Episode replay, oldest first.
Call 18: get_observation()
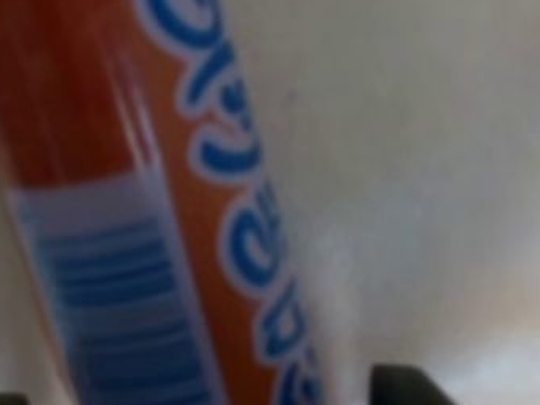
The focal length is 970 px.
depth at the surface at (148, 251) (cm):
9.5
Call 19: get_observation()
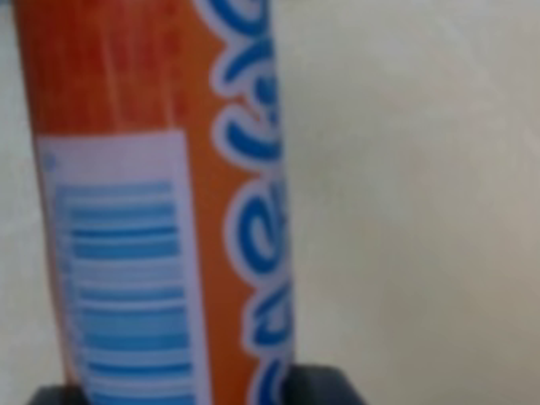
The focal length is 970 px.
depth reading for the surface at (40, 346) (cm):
38.4
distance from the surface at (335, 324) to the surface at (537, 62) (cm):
18.5
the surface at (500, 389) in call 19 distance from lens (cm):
37.5
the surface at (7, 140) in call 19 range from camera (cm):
46.0
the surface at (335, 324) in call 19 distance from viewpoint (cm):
40.0
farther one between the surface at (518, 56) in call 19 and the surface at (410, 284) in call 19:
surface at (518, 56) in call 19
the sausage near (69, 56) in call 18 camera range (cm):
8.9
